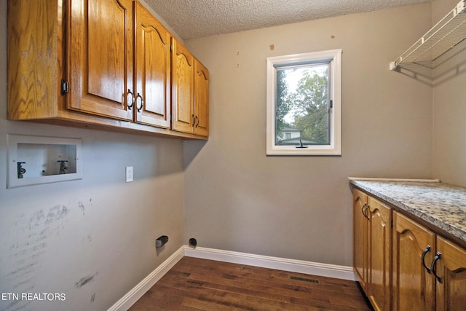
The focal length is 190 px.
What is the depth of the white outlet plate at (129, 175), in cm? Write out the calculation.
Opposite edges: (129, 166), (129, 182)
Physical size ≈ 12.7 cm
Size in the image = 182 - 166 = 16 px
Depth = focal length · physical size / size in the image = 190 · 12.7 / 16 = 150.8 cm
